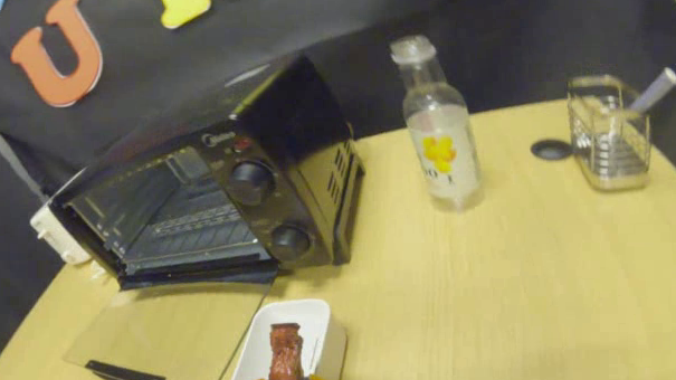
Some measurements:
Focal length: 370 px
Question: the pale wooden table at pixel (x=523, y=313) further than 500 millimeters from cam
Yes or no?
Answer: no

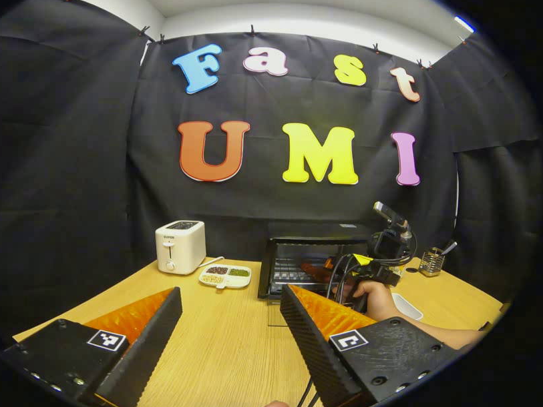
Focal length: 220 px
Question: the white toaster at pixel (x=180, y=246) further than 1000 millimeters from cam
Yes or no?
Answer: no

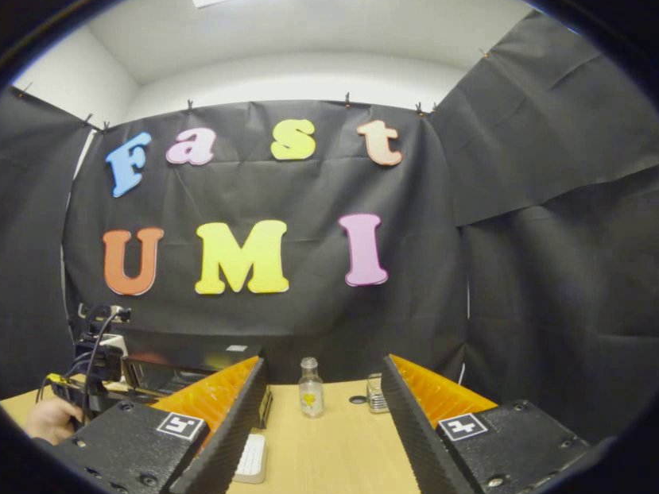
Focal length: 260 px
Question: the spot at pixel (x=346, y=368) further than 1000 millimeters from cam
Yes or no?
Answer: no

